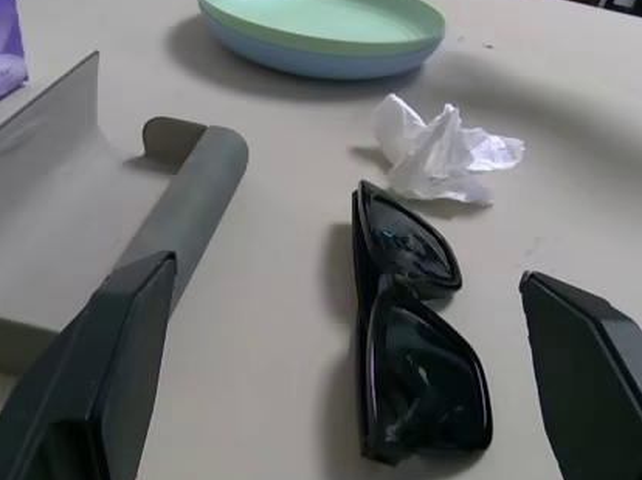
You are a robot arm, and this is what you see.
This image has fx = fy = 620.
The blue plate @ (312, 61) is at a depth of 41.4 cm.
The surface at (321, 335) has a depth from the camera of 25.3 cm.
The surface at (224, 293) sits 26.3 cm from the camera.
By my estimate, the surface at (307, 24) is 50.5 cm from the camera.
The green plate @ (321, 10) lies at roughly 53.3 cm from the camera.
In this photo, of the surface at (614, 181) and the surface at (538, 101), the more distant one is the surface at (538, 101).
